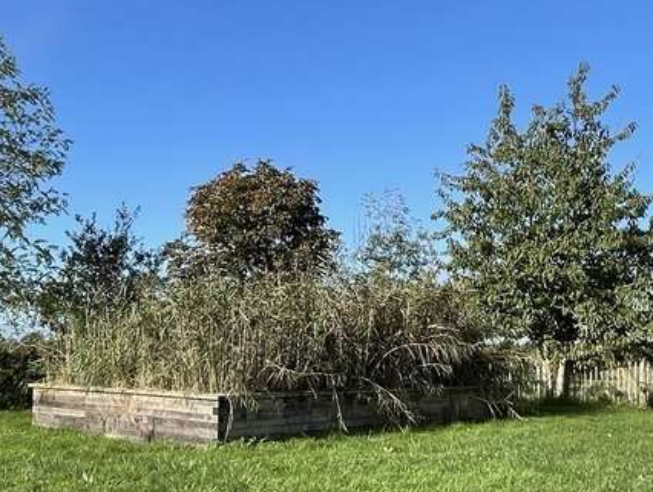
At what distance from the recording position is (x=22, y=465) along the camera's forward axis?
4942mm

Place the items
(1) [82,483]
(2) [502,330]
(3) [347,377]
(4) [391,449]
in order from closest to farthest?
(1) [82,483] → (4) [391,449] → (3) [347,377] → (2) [502,330]

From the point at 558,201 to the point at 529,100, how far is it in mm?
2228

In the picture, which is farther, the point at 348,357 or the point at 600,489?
the point at 348,357

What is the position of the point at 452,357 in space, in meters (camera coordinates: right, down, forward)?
(1.52, 1.37, 8.71)

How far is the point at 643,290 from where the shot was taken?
13.2m

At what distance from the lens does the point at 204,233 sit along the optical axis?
55.4ft

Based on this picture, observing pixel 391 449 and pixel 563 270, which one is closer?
pixel 391 449

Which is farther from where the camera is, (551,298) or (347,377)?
(551,298)

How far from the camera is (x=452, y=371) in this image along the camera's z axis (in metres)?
8.96

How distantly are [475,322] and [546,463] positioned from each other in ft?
14.4

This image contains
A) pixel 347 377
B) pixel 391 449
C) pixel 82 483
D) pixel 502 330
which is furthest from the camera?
pixel 502 330

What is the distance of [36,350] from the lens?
10.4 metres

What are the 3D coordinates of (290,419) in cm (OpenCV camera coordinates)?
(-36, 173, 703)

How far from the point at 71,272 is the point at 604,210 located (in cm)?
951

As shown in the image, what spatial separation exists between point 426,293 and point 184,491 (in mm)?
5216

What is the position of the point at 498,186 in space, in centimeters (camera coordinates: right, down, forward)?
(334, -113, 1439)

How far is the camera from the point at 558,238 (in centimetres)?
1368

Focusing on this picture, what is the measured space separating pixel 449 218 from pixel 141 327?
28.1 ft

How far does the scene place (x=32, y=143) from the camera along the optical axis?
37.3ft

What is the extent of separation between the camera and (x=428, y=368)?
28.1 ft

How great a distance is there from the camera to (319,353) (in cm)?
751

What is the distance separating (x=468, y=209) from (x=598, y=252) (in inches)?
102
